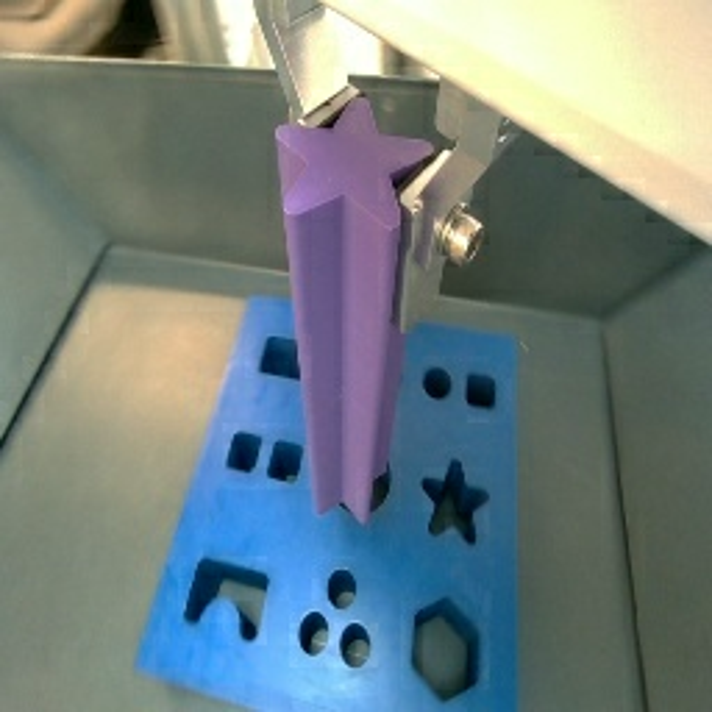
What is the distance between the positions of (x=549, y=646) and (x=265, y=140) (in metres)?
0.385

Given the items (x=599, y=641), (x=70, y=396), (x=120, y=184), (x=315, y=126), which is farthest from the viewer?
(x=120, y=184)

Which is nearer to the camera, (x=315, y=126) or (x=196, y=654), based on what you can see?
(x=315, y=126)

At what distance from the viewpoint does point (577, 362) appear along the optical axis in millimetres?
401

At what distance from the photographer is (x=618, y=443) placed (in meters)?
0.359

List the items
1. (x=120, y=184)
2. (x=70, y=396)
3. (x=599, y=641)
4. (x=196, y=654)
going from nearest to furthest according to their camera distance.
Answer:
1. (x=196, y=654)
2. (x=599, y=641)
3. (x=70, y=396)
4. (x=120, y=184)

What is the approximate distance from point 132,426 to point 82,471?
49 millimetres

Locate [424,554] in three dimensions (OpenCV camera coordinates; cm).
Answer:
(5.0, 9.9, 28.7)

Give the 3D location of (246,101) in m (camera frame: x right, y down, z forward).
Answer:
(-0.089, -0.168, 0.379)

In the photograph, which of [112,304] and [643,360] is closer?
[643,360]

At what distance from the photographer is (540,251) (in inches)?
15.52

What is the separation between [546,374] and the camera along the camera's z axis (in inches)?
15.66

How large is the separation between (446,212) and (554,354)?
0.341 meters

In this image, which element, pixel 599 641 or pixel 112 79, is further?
pixel 112 79

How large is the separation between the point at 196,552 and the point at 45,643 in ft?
0.461

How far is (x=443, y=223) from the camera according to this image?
11.2 centimetres

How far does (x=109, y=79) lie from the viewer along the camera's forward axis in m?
0.391

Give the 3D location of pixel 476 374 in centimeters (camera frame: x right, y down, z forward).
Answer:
(10.2, 1.1, 34.5)

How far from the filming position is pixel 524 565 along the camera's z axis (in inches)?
12.89

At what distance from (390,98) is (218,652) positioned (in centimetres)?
33.5

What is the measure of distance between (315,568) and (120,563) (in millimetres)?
173

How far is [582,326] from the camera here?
1.372 feet

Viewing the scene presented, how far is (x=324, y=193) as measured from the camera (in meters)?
0.115
